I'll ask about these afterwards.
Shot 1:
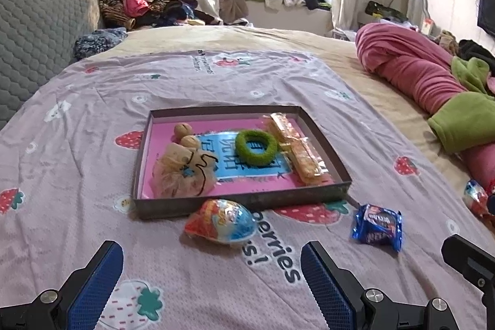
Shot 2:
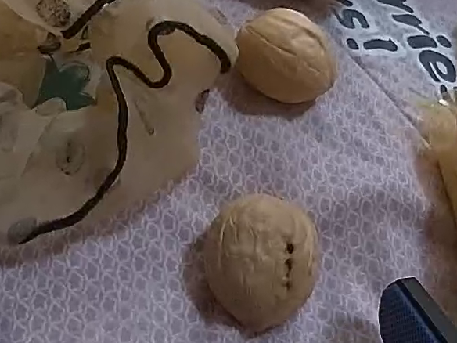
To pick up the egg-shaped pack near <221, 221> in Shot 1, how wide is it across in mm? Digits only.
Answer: 47
